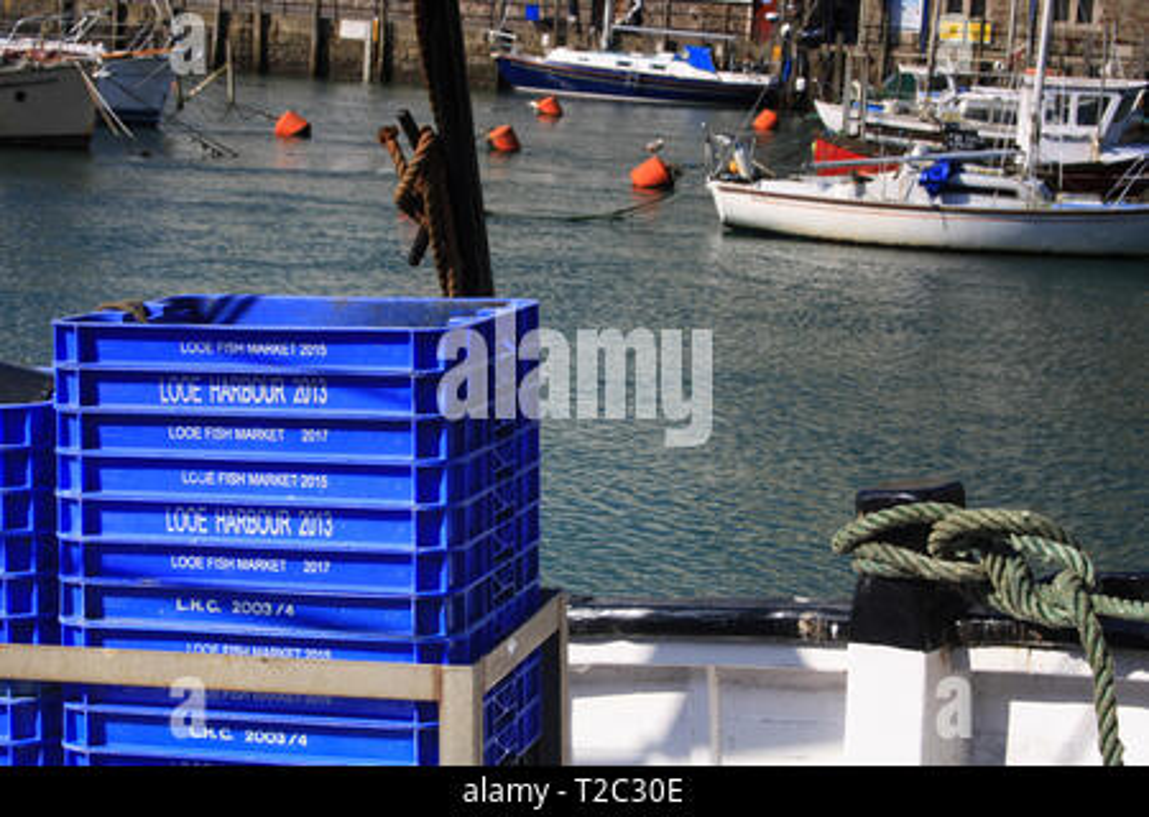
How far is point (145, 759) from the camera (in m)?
6.80
